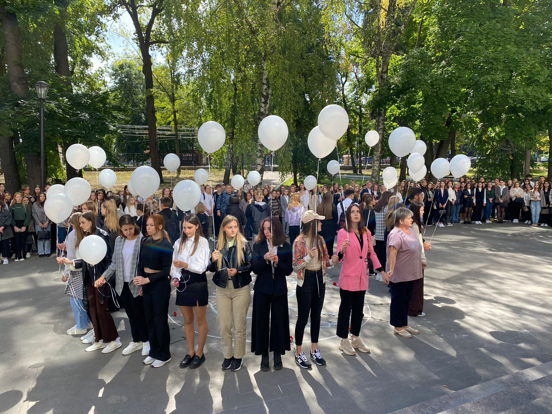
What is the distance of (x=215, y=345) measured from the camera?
539 cm

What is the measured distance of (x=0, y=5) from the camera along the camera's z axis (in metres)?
13.7

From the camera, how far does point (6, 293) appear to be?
302 inches

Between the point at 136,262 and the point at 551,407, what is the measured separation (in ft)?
16.5

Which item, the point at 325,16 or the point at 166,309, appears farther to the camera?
the point at 325,16

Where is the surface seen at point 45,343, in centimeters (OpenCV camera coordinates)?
(-339, 202, 551)

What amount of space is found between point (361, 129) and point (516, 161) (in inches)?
450

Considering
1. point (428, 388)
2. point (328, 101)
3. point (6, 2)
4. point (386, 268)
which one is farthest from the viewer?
point (328, 101)

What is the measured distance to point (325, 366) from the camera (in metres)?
4.80

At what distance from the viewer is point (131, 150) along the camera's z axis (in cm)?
4912

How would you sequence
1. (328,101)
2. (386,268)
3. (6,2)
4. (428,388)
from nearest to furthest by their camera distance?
1. (428,388)
2. (386,268)
3. (6,2)
4. (328,101)

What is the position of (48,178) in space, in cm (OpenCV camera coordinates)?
(-1183, -148, 1942)

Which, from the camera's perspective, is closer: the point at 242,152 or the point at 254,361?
the point at 254,361

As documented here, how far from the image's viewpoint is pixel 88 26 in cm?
1883

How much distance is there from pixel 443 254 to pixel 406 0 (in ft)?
47.0

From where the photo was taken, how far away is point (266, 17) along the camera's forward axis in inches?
537

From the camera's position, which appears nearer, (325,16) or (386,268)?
(386,268)

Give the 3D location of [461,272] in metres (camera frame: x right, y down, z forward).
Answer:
(4.35, 1.55, 8.80)

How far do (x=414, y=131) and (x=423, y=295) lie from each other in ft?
44.5

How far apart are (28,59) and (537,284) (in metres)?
18.5

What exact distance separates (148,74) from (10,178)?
8937 mm

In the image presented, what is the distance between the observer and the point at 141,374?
15.3ft

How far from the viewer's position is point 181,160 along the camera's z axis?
47.6 metres
